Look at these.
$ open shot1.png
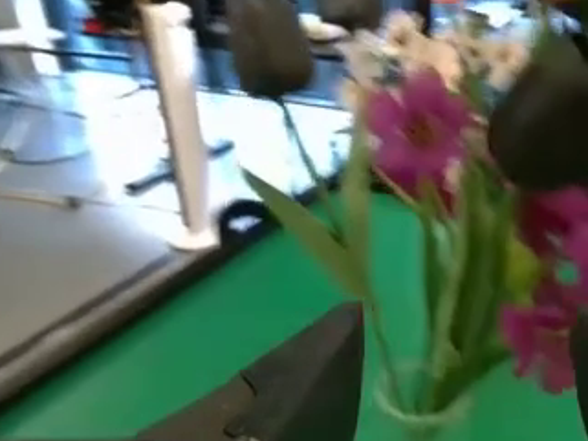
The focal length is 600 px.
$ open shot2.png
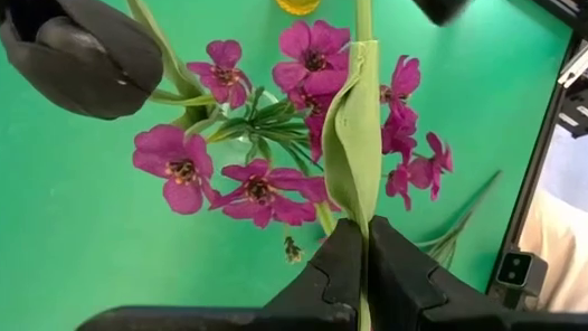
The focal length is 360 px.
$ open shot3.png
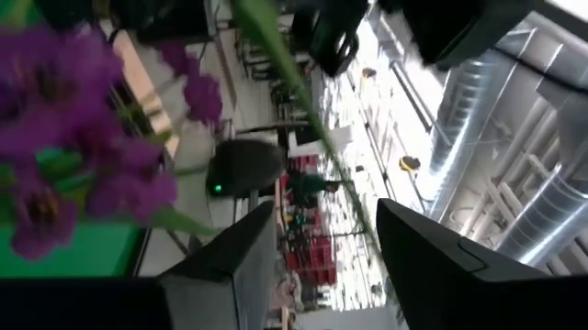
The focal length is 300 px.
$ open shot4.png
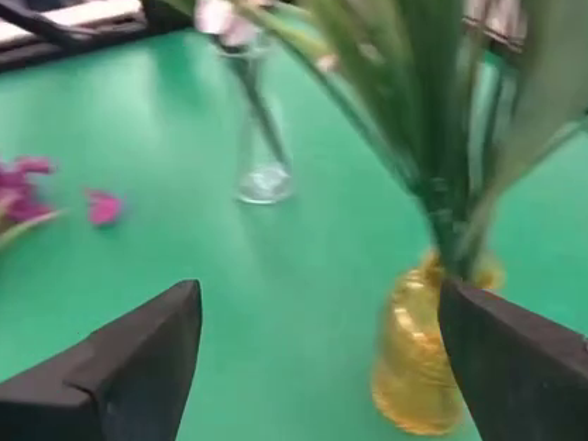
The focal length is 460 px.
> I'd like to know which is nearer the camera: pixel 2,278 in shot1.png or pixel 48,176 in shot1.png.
pixel 2,278 in shot1.png
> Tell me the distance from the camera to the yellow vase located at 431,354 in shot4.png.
0.22m
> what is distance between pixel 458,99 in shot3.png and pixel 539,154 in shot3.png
0.89m
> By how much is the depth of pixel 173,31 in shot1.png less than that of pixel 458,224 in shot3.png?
1.54m
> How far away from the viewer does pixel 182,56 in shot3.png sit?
0.15m
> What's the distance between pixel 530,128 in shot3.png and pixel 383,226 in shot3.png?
3.14m
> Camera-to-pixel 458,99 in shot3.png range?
3.04m
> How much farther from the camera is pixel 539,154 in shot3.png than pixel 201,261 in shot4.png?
2.08m
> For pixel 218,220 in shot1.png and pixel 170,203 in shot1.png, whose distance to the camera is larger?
pixel 170,203 in shot1.png
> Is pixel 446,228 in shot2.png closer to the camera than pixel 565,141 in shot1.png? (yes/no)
no
